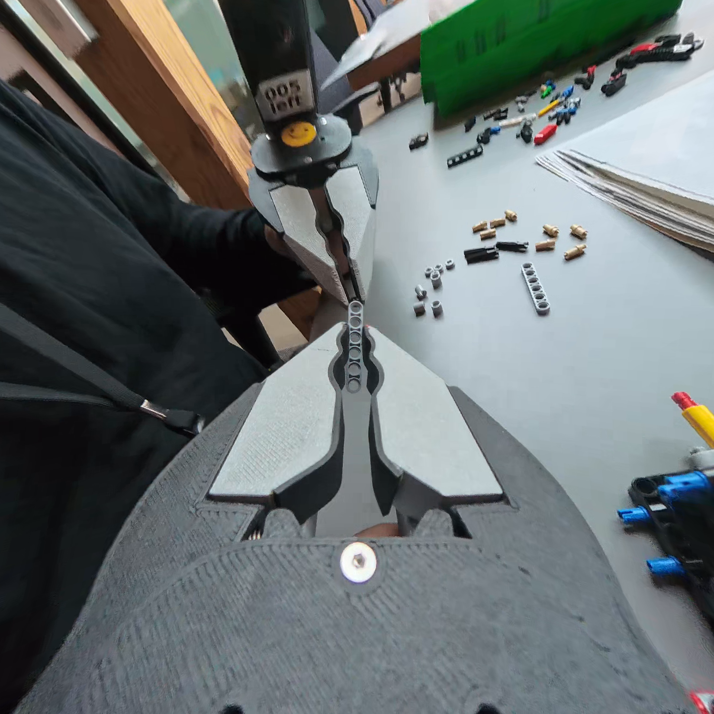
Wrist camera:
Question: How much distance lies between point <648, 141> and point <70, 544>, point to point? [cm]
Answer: 48.2

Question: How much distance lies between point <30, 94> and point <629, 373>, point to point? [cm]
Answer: 84.0

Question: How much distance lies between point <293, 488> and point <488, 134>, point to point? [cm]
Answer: 43.1

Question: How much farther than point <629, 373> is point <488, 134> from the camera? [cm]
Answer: 19.7

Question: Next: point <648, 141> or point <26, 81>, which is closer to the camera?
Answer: point <648, 141>

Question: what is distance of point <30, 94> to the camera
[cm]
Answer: 47.3

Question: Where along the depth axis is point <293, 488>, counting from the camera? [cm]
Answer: 6.5

